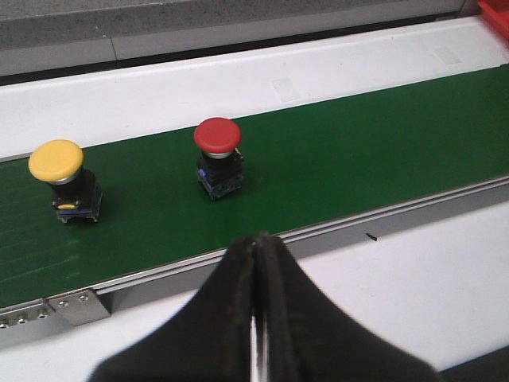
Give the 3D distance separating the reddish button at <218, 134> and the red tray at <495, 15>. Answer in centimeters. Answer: 58.5 cm
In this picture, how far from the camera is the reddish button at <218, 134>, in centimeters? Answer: 31.9 cm
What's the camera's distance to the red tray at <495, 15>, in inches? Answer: 25.5 in
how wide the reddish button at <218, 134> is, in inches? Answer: 1.5 in
